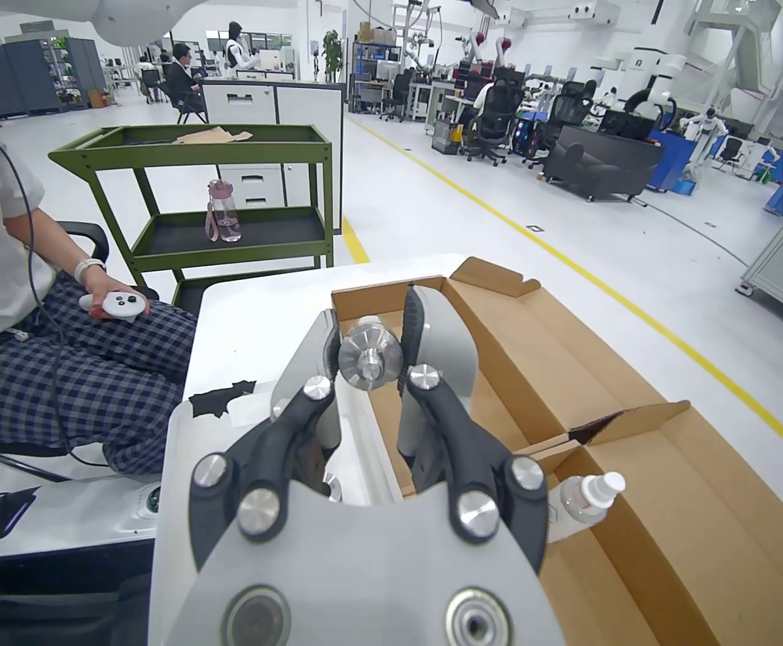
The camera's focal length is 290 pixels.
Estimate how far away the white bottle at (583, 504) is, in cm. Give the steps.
Actual span ≈ 4.1 cm
Opposite edges: (571, 477), (592, 525)
Apparent span = √((592 − 571)² + (525 − 477)²) = 52 px
Depth = focal length × actual span / apparent span = 290 × 4.1 / 52 = 22.9 cm
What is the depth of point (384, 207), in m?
2.536
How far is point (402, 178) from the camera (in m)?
3.206
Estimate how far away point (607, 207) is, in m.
3.220
